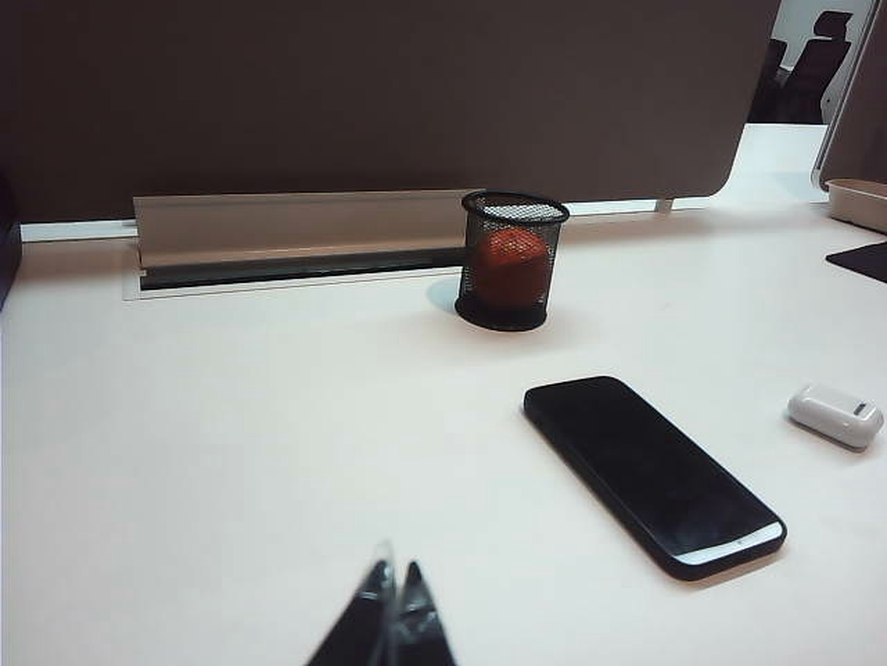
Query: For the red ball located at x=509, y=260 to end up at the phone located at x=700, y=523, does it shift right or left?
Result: right
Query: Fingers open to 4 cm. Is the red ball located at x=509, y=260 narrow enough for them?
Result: nope
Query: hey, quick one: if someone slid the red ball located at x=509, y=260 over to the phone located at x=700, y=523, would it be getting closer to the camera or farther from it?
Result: closer
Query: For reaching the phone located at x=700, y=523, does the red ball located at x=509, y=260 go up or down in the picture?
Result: down
